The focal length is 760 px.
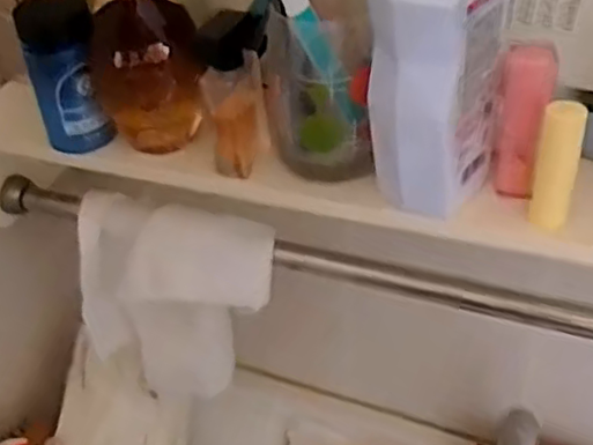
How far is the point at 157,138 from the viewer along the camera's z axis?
0.492 metres

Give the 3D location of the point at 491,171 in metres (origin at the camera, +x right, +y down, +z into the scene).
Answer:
(0.109, -0.029, 0.430)

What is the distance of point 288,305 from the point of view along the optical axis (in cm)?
70.7

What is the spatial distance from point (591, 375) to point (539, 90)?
0.314 m

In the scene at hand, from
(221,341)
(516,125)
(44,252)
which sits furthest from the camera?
(44,252)

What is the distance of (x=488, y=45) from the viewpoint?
0.375 m

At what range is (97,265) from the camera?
554 millimetres

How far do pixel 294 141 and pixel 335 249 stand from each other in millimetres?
109

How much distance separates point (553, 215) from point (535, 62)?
0.262 feet

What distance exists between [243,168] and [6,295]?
1.082 feet

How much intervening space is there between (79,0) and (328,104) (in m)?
0.180

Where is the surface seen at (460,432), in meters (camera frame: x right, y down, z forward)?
(0.145, 0.186, 0.695)

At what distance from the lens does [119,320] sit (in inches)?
23.04

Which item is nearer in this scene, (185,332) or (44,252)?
(185,332)

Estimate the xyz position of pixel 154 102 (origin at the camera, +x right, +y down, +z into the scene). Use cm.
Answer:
(-9.1, -7.6, 47.2)

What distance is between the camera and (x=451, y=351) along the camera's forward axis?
2.308ft

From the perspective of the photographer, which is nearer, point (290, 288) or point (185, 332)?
point (185, 332)

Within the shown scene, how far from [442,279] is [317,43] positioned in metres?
0.224

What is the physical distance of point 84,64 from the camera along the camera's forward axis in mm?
458

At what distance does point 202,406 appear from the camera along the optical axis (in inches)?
28.08

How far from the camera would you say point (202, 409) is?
2.339 ft

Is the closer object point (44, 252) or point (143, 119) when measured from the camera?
point (143, 119)

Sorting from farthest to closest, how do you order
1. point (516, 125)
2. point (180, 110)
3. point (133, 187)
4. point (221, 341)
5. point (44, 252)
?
1. point (44, 252)
2. point (133, 187)
3. point (221, 341)
4. point (180, 110)
5. point (516, 125)
